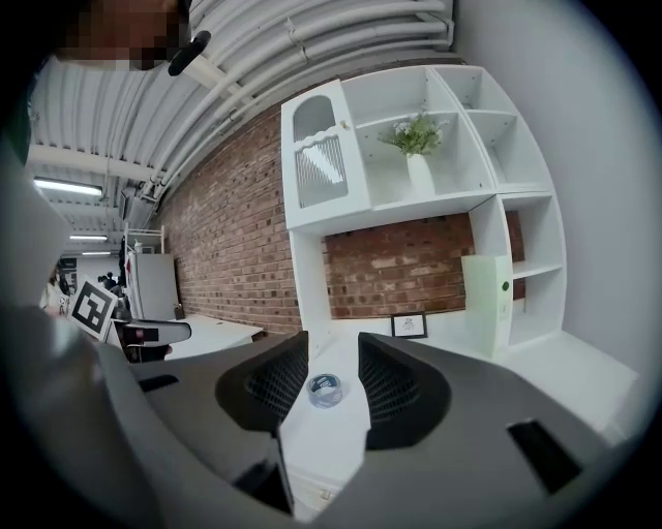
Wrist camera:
Can you tell how far the spot at (452, 328) is from the camera?
Roughly 55.9 cm from the viewpoint.

Please tell me the depth of the spot at (419, 276) as seen from the camera.
It's about 69.9 cm away.

So is the spot at (223, 231) further from the camera than 60 cm, would you say? (yes/no)
yes

Measure the spot at (223, 231) to the spot at (452, 328), straight line.
It comes to 169.5 cm.

What's the depth of the spot at (280, 347) in this frame?
I'd say 7.5 cm.

Give the depth of the spot at (352, 253) relative to the camera.
It's 80.9 cm away.

